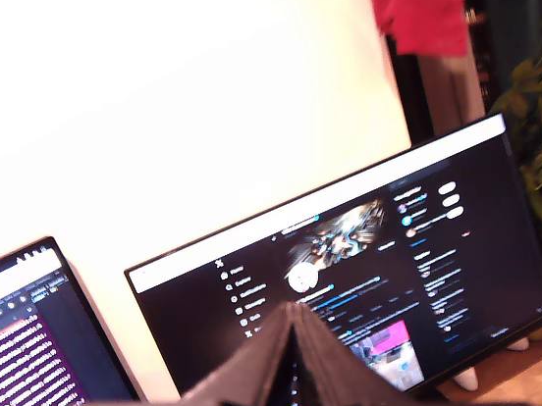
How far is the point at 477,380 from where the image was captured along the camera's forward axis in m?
0.75

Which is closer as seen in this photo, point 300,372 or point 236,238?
point 300,372

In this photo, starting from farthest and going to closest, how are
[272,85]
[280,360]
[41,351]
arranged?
[272,85] → [41,351] → [280,360]

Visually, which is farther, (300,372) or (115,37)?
(115,37)

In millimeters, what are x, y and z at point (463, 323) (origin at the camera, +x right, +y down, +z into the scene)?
(278, 174, 629)

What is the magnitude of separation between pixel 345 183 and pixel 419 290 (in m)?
0.19

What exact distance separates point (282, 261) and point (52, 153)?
0.32 metres

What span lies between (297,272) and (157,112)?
28.7cm

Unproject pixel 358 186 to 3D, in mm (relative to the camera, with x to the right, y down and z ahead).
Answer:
(116, -21, 582)

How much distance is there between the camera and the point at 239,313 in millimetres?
554

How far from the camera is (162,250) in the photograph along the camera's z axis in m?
0.62

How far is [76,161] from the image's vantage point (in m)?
0.59

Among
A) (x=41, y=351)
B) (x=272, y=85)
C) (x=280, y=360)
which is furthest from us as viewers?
(x=272, y=85)

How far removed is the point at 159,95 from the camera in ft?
2.01

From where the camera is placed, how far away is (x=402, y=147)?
0.74m

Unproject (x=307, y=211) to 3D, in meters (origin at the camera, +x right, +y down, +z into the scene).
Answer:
(0.047, 0.011, 0.569)

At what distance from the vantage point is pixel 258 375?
0.09 meters

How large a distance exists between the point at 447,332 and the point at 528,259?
166 millimetres

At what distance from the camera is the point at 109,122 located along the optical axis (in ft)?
1.96

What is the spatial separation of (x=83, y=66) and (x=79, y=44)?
0.03 meters

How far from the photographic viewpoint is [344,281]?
0.58 meters

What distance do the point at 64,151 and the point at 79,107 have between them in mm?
60
